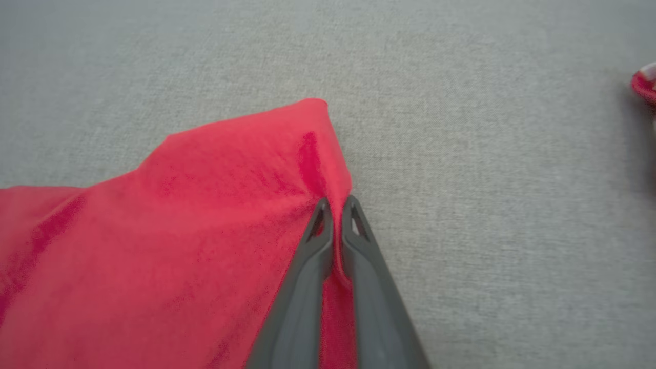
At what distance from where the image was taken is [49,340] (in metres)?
0.11

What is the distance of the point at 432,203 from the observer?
5.55 inches

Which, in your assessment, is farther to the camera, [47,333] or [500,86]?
[500,86]

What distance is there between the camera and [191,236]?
135 millimetres

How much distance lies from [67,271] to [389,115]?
0.674 feet

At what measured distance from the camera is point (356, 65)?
18.3cm

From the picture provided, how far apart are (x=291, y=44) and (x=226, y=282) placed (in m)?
0.17

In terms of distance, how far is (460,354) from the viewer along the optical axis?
0.378 ft

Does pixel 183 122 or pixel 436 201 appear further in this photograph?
pixel 183 122

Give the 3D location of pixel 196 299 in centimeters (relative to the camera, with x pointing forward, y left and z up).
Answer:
(12.3, 6.4, -5.7)

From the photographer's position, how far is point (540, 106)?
165mm

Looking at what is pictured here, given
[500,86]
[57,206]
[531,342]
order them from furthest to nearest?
[500,86] → [57,206] → [531,342]

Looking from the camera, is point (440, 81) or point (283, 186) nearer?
point (283, 186)

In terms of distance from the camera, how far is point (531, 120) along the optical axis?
0.16 meters

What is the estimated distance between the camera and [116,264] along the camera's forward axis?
0.13 metres

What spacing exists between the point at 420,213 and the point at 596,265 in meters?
0.10

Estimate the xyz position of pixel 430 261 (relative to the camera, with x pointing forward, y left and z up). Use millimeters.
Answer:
(130, -54, -40)

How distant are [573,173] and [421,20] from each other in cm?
16.0

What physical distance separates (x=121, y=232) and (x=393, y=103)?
0.18 m

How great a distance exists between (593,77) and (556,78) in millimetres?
31

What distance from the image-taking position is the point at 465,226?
136 millimetres

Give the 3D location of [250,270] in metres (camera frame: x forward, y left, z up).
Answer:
(0.128, 0.038, -0.044)

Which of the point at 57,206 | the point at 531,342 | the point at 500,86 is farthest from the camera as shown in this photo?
the point at 500,86
